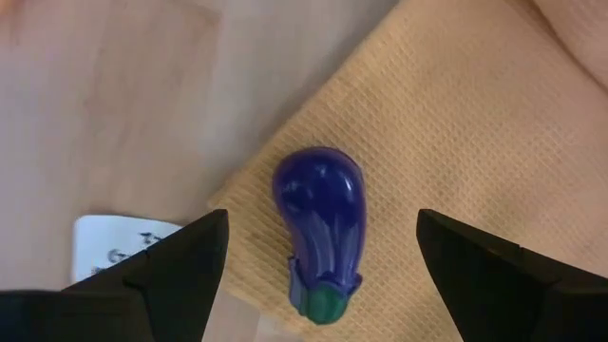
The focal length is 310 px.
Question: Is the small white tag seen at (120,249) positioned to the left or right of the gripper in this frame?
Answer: left

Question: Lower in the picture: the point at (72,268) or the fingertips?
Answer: the point at (72,268)

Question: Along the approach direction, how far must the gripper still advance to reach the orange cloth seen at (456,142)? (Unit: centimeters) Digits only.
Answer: 4.4

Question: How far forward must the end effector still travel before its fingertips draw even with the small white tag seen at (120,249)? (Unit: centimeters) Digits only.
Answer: 1.9

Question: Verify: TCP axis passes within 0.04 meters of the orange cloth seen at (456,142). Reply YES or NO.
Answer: NO

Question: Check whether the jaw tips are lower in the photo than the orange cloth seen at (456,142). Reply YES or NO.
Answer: YES

